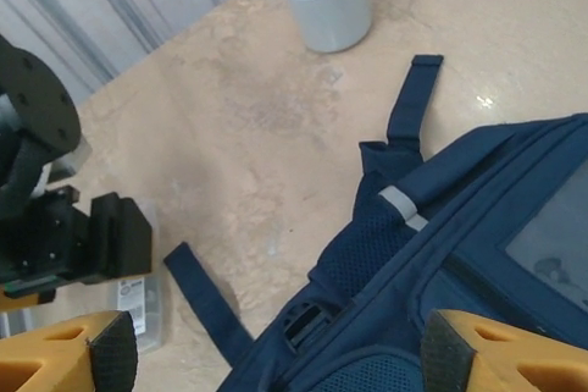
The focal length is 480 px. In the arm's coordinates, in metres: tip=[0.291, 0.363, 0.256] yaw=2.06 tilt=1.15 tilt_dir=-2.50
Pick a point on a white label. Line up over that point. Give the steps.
White label: pixel (129, 291)
Going straight down, the gripper lands: below the picture
Error right in the picture ~ -0.208 m
Error up in the picture ~ 0.125 m
Picture right, in the arm's axes = (cos(yaw), sin(yaw)) = (cos(2.06), sin(2.06)) = (-0.470, 0.883)
Picture up, in the arm's axes = (-sin(yaw), cos(yaw)) = (-0.883, -0.470)
Move = error right * picture right + error up * picture up = -0.208 * (-0.470, 0.883) + 0.125 * (-0.883, -0.470) = (-0.013, -0.242) m
Goal = tip + move = (0.291, 0.363) + (-0.013, -0.242) = (0.278, 0.121) m
Distance to move = sqrt((-0.013)**2 + (-0.242)**2) = 0.242 m
Lined up before the move (within 0.02 m)? 0.242 >= 0.02, so no
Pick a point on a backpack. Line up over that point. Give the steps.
Backpack: pixel (528, 226)
Going straight down, the gripper lands: below the picture
Error right in the picture ~ 0.082 m
Error up in the picture ~ 0.100 m
Picture right, in the arm's axes = (cos(yaw), sin(yaw)) = (cos(2.06), sin(2.06)) = (-0.470, 0.883)
Picture up, in the arm's axes = (-sin(yaw), cos(yaw)) = (-0.883, -0.470)
Move = error right * picture right + error up * picture up = 0.082 * (-0.470, 0.883) + 0.100 * (-0.883, -0.470) = (-0.127, 0.025) m
Goal = tip + move = (0.291, 0.363) + (-0.127, 0.025) = (0.164, 0.388) m
Distance to move = sqrt((-0.127)**2 + 0.025**2) = 0.129 m
Lined up before the move (within 0.02 m)? 0.129 >= 0.02, so no
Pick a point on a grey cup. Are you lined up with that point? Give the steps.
Grey cup: pixel (339, 15)
Going straight down, the gripper lands: below the picture
Error right in the picture ~ -0.005 m
Error up in the picture ~ 0.348 m
Picture right, in the arm's axes = (cos(yaw), sin(yaw)) = (cos(2.06), sin(2.06)) = (-0.470, 0.883)
Picture up, in the arm's axes = (-sin(yaw), cos(yaw)) = (-0.883, -0.470)
Move = error right * picture right + error up * picture up = -0.005 * (-0.470, 0.883) + 0.348 * (-0.883, -0.470) = (-0.305, -0.168) m
Goal = tip + move = (0.291, 0.363) + (-0.305, -0.168) = (-0.014, 0.195) m
Distance to move = sqrt((-0.305)**2 + (-0.168)**2) = 0.348 m
Lined up (within 0.02 m)? 0.348 >= 0.02, so no
